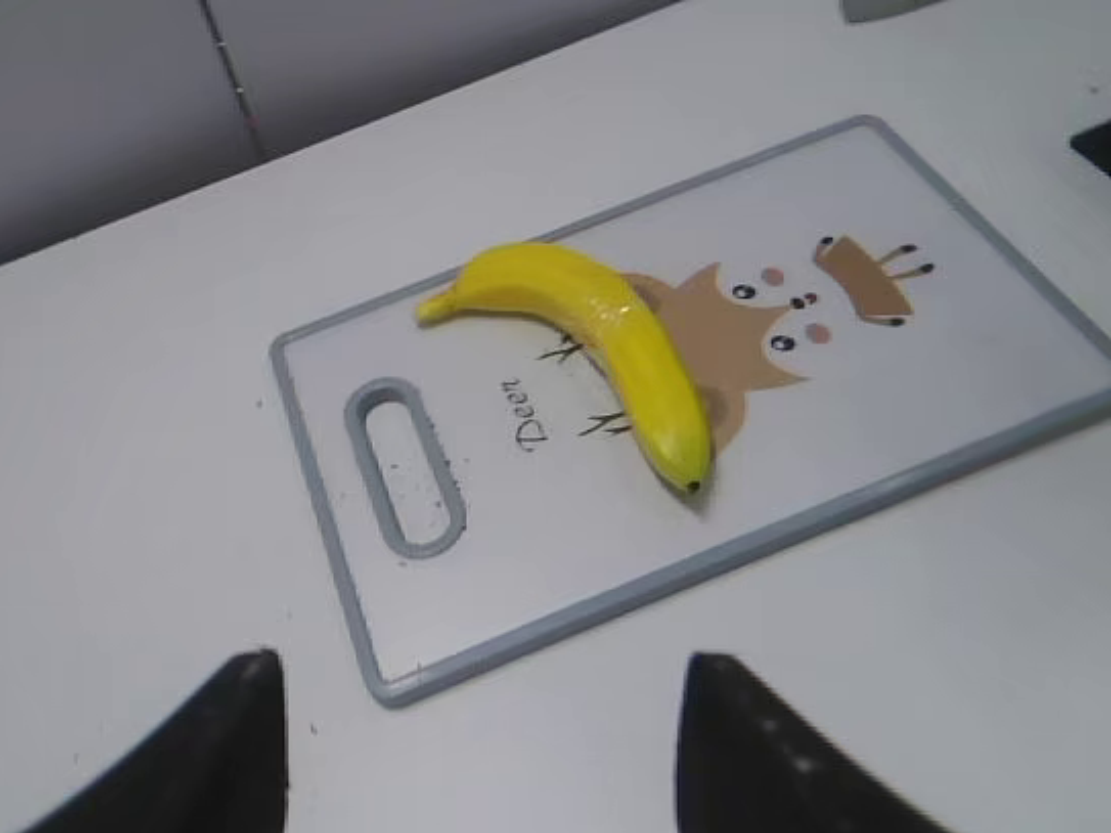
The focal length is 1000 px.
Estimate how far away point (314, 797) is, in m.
0.41
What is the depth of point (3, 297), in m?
0.63
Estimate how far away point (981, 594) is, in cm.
40.8
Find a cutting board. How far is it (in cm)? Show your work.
Location: (876, 348)
Opposite edges: (322, 529), (1015, 251)
Size in pixels = √((1015 − 322)² + (529 − 251)²) = 747 px
Physical size ≈ 36.5 cm
Depth = focal length × physical size / size in pixels = 1000 × 36.5 / 747 = 48.9 cm
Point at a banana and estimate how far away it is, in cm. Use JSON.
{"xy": [549, 281], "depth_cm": 50.2}
